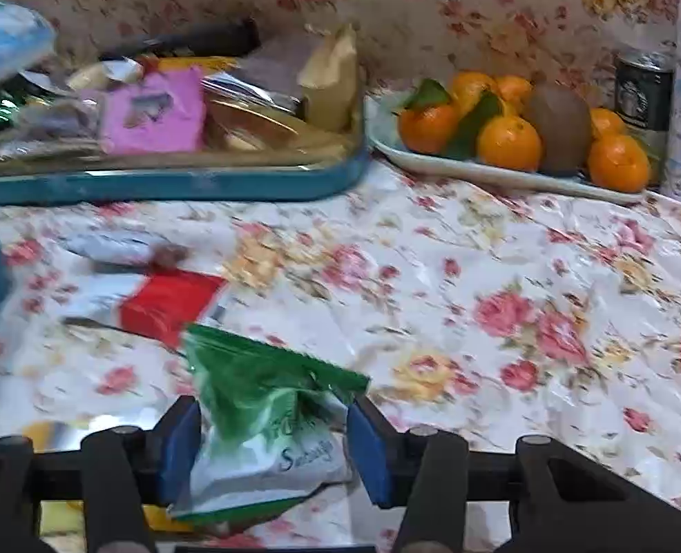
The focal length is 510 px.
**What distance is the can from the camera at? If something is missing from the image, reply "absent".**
That's 31.2 cm.

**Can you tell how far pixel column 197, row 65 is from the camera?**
It's about 32.1 cm away.

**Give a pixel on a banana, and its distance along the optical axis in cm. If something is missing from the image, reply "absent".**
absent

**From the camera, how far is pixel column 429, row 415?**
It's 18.7 cm away.

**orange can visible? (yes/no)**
No

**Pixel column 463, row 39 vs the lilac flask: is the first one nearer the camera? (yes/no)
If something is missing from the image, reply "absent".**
absent

